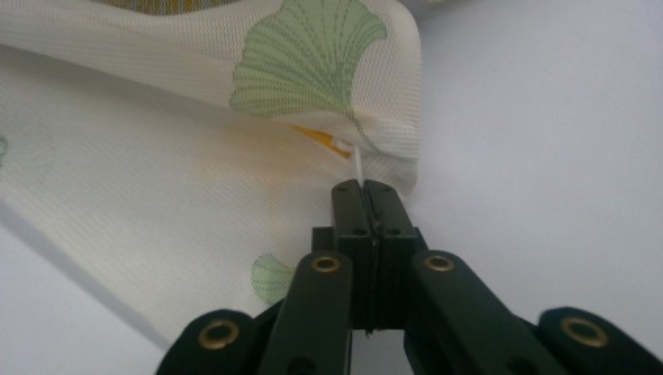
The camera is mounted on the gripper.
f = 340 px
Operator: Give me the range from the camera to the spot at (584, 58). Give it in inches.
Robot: 7.1 inches
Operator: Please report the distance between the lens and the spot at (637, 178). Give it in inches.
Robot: 6.0 inches
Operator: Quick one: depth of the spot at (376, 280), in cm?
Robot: 7.9 centimetres
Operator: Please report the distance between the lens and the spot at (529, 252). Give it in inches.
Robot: 5.1 inches
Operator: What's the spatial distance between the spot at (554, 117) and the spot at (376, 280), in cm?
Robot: 13.7 centimetres
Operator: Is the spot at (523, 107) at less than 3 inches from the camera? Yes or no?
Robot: no
